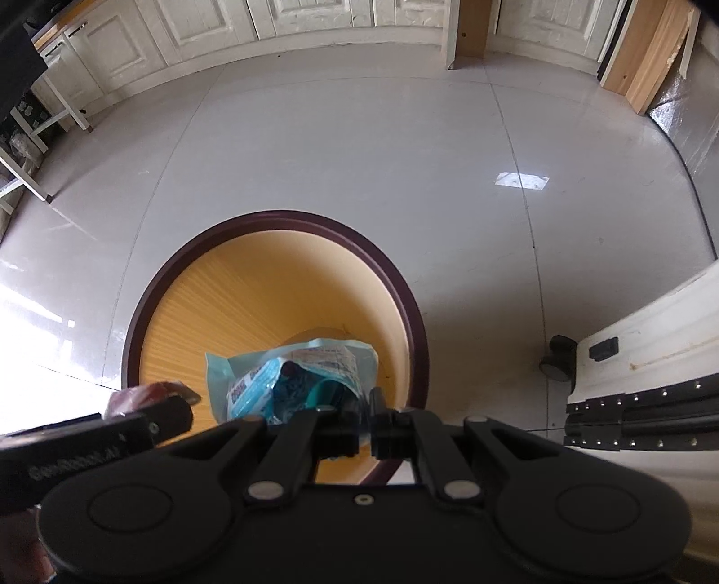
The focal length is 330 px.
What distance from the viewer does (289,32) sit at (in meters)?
0.703

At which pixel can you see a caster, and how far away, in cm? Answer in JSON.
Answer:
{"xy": [560, 359], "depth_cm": 40.5}

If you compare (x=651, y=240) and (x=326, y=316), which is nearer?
(x=326, y=316)

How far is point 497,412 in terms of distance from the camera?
0.436 m

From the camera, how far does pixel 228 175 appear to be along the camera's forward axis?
2.008 ft

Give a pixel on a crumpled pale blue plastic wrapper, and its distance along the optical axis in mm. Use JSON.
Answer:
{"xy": [292, 373], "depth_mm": 129}

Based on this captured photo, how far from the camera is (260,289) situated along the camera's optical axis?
1.150 ft

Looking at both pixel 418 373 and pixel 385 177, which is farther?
pixel 385 177

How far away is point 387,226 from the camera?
540mm

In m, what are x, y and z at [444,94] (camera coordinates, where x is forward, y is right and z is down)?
(0.646, 0.181, -0.509)

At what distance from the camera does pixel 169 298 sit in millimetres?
265

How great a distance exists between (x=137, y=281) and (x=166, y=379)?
41.6cm

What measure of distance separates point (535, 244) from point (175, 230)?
0.676 metres

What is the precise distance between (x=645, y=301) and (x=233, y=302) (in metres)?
0.665

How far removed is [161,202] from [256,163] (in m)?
0.236

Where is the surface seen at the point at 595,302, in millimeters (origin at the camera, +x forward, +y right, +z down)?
(470, 384, -17)

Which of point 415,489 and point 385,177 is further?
point 385,177

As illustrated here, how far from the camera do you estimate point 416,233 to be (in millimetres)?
532

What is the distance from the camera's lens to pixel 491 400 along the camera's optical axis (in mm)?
443
